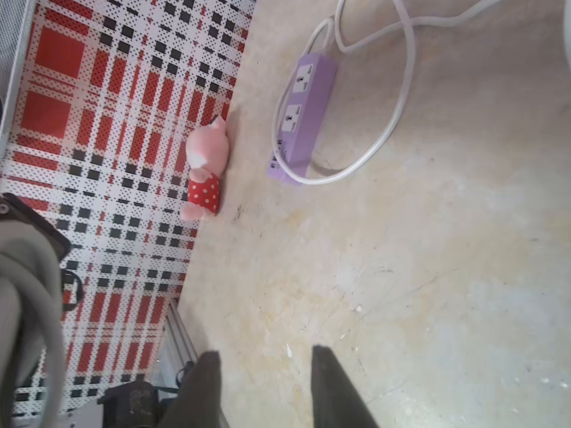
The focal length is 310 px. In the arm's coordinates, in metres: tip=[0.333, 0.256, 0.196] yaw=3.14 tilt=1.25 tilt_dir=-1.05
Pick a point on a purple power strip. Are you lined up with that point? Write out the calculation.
Purple power strip: pixel (306, 114)
Going straight down, the gripper lands at: (526, 380)
Gap right in the image ≈ -0.130 m
Gap up in the image ≈ 0.277 m
Image right, in the arm's axes = (cos(yaw), sin(yaw)) = (cos(3.14), sin(3.14)) = (-1.000, 0.002)
Image up, in the arm's axes = (-sin(yaw), cos(yaw)) = (-0.002, -1.000)
Move = gap right × image right + gap up × image up = -0.130 × (-1.000, 0.002) + 0.277 × (-0.002, -1.000) = (0.129, -0.277) m
Goal = tip + move = (0.333, 0.256) + (0.129, -0.277) = (0.462, -0.021) m
Distance to move = √(0.129² + (-0.277)²) = 0.306 m
Lined up (within 0.02 m)? 0.306 ≥ 0.02, so no
